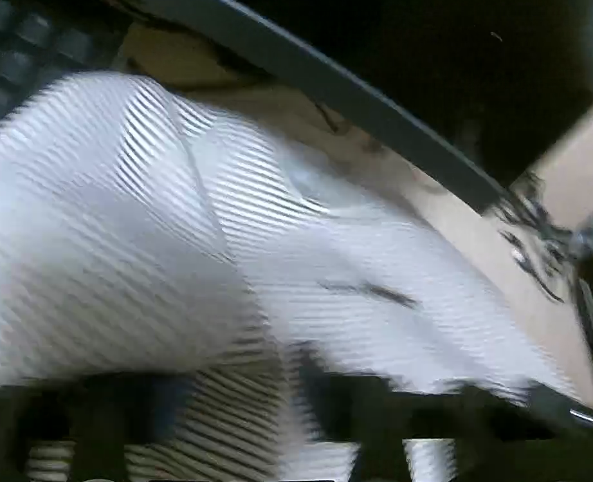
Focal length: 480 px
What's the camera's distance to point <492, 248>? 41.2 cm.
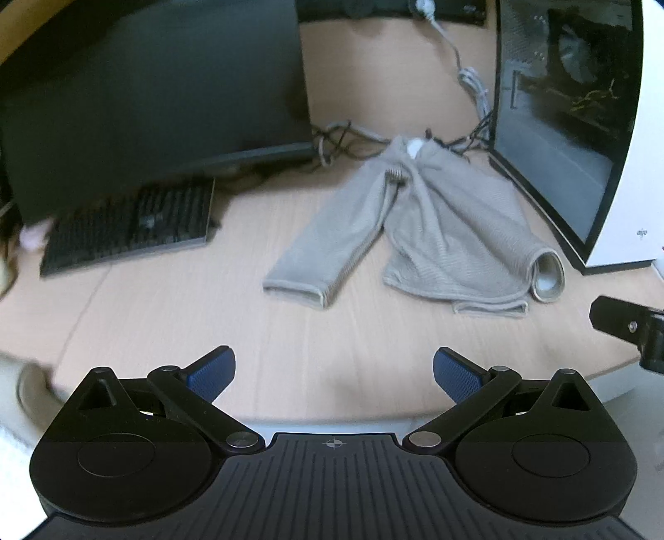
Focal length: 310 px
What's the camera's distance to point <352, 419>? 24.1 cm.
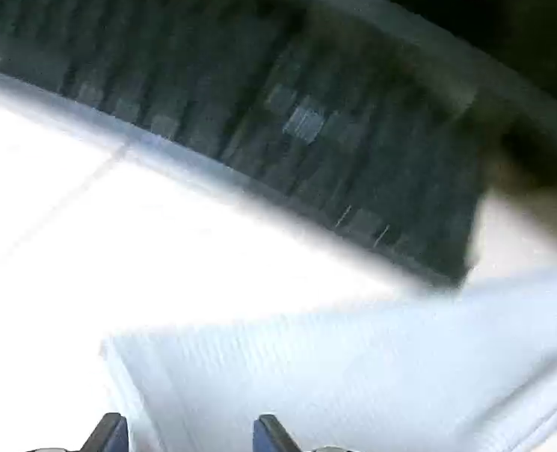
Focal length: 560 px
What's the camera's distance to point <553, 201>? 46.2 cm.
